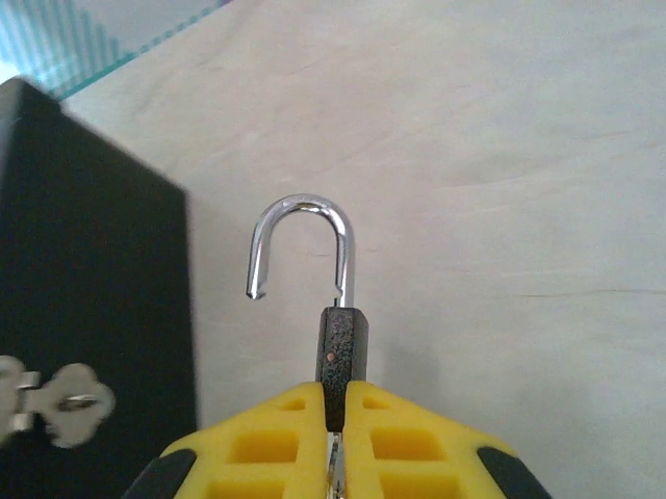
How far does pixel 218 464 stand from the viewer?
0.060 meters

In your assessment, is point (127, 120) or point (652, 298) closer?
point (652, 298)

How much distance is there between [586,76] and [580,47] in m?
0.014

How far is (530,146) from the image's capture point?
0.146 metres

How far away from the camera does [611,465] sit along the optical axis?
10.6 centimetres

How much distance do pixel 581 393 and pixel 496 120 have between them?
99mm

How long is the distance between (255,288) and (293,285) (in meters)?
0.062

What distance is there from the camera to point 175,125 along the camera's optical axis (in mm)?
244

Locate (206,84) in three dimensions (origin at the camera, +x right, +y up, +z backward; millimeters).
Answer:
(-73, 100, -245)

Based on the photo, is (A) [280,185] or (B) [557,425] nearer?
(B) [557,425]

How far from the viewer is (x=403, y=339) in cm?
14.1

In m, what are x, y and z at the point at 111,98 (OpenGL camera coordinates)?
(-0.154, 0.109, -0.289)

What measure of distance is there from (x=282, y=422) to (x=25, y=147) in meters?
0.122

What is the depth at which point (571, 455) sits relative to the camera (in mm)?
110

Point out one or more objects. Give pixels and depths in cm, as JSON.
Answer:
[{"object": "small dark padlock", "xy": [340, 348], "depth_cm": 9.3}]

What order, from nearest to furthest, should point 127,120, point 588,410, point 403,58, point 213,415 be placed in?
point 588,410 < point 213,415 < point 403,58 < point 127,120

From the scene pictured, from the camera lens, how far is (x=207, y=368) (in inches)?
6.76

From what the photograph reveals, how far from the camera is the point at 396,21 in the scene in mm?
195
